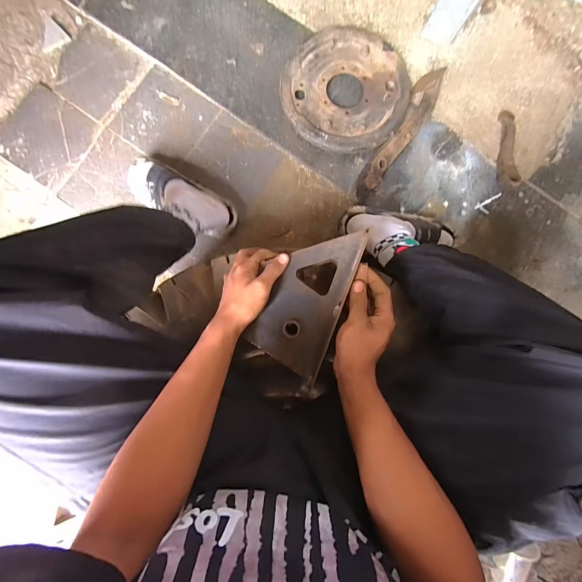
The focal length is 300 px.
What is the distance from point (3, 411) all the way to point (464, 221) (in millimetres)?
855

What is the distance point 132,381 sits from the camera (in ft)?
1.17

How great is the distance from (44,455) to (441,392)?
1.500 feet

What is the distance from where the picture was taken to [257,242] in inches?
27.72

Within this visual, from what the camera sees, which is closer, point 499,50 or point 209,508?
point 209,508

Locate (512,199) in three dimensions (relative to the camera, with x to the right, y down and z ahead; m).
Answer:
(0.526, -0.218, 0.710)

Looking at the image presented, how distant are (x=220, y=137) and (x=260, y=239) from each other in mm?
251

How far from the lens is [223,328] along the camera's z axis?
15.02 inches

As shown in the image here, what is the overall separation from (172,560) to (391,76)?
0.90 metres

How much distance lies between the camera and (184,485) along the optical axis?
0.32 m

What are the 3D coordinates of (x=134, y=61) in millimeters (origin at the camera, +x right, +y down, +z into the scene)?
(-357, -522, 681)

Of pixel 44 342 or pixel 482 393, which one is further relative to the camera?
pixel 482 393

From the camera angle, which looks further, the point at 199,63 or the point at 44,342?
the point at 199,63

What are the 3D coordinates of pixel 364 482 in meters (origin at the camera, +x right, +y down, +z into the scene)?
(0.088, 0.230, 0.358)

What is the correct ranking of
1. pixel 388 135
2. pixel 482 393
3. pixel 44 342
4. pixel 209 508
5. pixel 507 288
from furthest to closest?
pixel 388 135 → pixel 507 288 → pixel 482 393 → pixel 44 342 → pixel 209 508

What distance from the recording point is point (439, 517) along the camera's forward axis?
1.032 feet

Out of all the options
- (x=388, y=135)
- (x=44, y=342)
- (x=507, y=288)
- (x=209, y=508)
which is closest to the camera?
(x=209, y=508)

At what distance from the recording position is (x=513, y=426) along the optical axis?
1.144ft

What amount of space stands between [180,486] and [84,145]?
0.74m

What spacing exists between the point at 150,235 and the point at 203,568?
0.41m

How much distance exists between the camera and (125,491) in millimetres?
282

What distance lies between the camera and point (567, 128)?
718 millimetres

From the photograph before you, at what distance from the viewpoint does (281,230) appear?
70.9 cm
